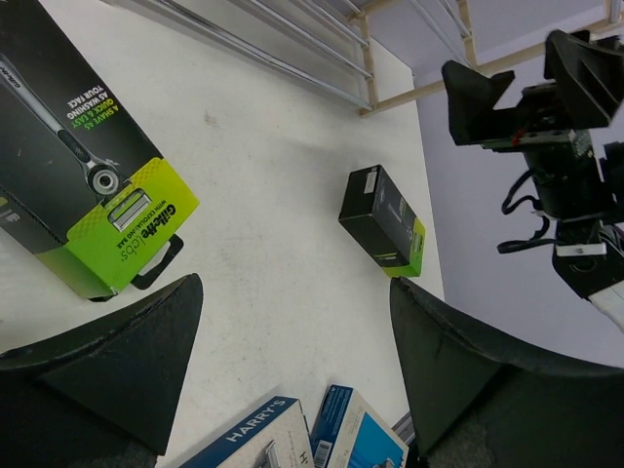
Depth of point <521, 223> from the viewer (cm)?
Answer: around 82.9 cm
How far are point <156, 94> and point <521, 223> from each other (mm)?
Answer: around 775 mm
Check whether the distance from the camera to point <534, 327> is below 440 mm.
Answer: no
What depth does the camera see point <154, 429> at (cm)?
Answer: around 10.4 cm
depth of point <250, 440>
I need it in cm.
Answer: around 33.9 cm
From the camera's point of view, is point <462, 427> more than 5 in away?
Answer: no
